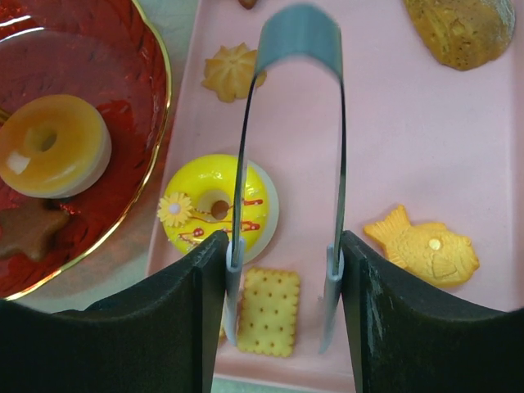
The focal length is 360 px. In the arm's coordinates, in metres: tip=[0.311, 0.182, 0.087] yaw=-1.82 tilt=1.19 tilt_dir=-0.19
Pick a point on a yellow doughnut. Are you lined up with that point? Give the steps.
Yellow doughnut: pixel (54, 138)
Where the gripper would land if lowered vertically: (301, 259)
Error right in the image ≈ -0.149 m
Error up in the image ≈ 0.071 m
Image right, in the arm's axes = (cos(yaw), sin(yaw)) = (cos(-1.82), sin(-1.82)) = (-0.247, -0.969)
Image up, in the arm's axes = (-sin(yaw), cos(yaw)) = (0.969, -0.247)
Move = error right · image right + error up · image up = -0.149 · (-0.247, -0.969) + 0.071 · (0.969, -0.247) = (0.106, 0.127) m
New position = tip + move = (0.311, 0.182) + (0.106, 0.127) = (0.417, 0.309) m
Length of the move = √(0.106² + 0.127²) = 0.165 m
Lined up (within 0.02 m)? 0.165 ≥ 0.02, so no
